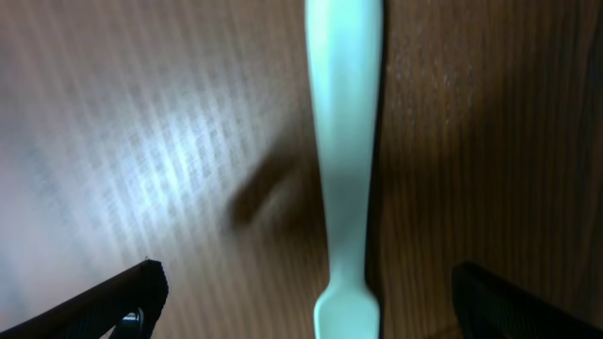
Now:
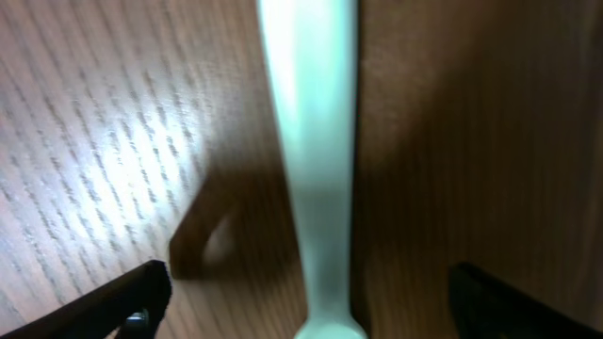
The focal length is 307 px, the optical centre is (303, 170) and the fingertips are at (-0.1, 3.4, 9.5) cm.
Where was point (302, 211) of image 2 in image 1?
[330, 191]
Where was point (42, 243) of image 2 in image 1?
[114, 206]
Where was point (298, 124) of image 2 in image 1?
[330, 116]
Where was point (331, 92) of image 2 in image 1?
[358, 91]
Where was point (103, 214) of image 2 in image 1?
[165, 183]
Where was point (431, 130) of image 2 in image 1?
[442, 125]
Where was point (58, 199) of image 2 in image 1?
[131, 169]
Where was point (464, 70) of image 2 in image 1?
[472, 75]
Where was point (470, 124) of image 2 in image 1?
[477, 122]
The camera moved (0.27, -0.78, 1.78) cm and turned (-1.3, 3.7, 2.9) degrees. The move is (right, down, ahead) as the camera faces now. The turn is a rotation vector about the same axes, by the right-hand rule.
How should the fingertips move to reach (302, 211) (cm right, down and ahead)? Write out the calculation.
Match in image 1: (330, 191)
Lens distortion: small
Without the rotation = (330, 191) rotated by (1.3, -3.7, -2.9) degrees = (311, 183)
Parallax in y = 183 - 211 = -28 px
Pixels from centre = 183 - 170 = 13 px
Depth = (focal length * move down - pixels from centre * move ahead) / parallax = (307 * (-0.78) - 13 * 1.78) / (-28) = (-239.46 - 23.14) / (-28) = -262.6 / (-28) = 9.4 cm
Right of the camera = (x - centre x) * depth / focal length = (302 - 303) * 9.4 / 307 = 0.0 cm
Down from the camera = (y - centre y) * depth / focal length = (211 - 170) * 9.4 / 307 = 1.3 cm
From the fingertips = (right, down, depth) - fingertips = (0.0, 1.3, 9.4) - (-0.1, 3.4, 9.5) = (0.1, -2.1, -0.1) cm
Between the fingers? no
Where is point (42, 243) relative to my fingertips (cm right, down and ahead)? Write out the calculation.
Match in image 1: (114, 206)
Lens distortion: small
Without the rotation = (114, 206) rotated by (1.3, -3.7, -2.9) degrees = (88, 211)
Parallax in x = 88 - 42 = 46 px
Pixels from centre = 88 - 303 = -215 px
Depth = (focal length * move right - pixels from centre * move ahead) / parallax = (307 * 0.27 - (-215) * 1.78) / 46 = (82.89 - (-382.7)) / 46 = 465.59 / 46 = 10.1 cm
Right of the camera ~ -8.7 cm
Down from the camera ~ 2.5 cm
From the fingertips = (right, down, depth) - fingertips = (-8.7, 2.5, 10.1) - (-0.1, 3.4, 9.5) = (-8.6, -0.9, 0.6) cm
Between the fingers? no
